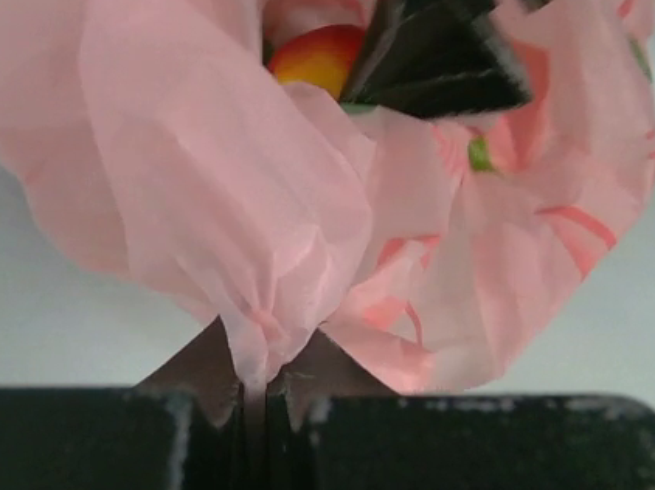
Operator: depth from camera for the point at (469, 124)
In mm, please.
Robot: 261 mm, roughly.
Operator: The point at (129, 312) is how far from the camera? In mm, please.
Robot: Approximately 304 mm.
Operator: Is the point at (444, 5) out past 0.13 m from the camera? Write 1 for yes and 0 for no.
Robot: 1
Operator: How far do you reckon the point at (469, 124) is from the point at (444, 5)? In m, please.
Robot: I get 0.08 m.
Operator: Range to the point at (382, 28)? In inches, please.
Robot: 8 in from the camera.
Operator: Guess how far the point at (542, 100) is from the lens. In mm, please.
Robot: Close to 267 mm.
